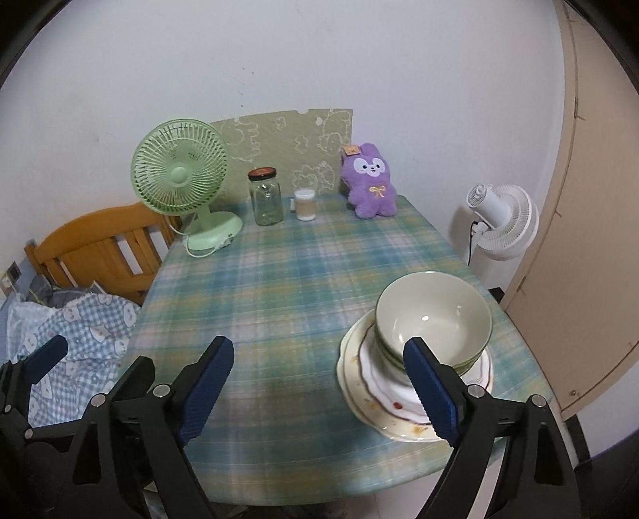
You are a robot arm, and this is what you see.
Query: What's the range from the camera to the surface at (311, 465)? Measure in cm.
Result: 22.3 cm
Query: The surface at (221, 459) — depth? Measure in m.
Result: 0.223 m
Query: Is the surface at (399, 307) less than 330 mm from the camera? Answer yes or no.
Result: Yes
